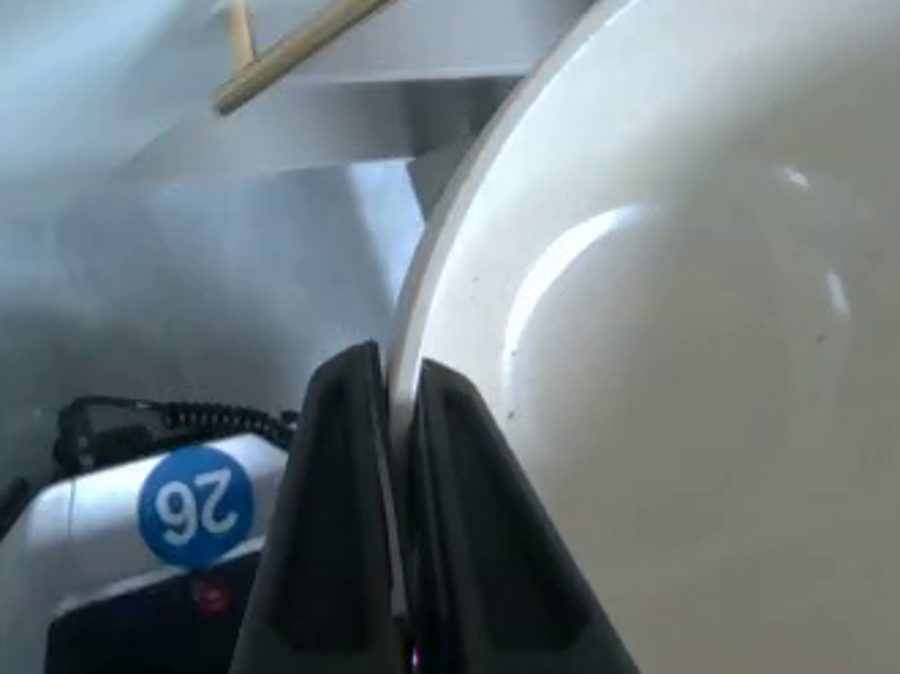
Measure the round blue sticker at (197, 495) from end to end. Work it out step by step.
Physical size ≈ 9.7 cm
Edges: (197, 447), (197, 566)
Size in pixels = 566 - 447 = 119 px
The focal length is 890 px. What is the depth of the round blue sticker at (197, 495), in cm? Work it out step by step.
Depth = focal length · physical size / size in pixels = 890 · 9.7 / 119 = 72.5 cm
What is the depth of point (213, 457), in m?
0.71
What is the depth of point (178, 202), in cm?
92.7
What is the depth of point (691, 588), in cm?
17.5
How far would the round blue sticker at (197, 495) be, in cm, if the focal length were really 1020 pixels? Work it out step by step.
Depth = focal length · physical size / size in pixels = 1020 · 9.7 / 119 = 83.1 cm
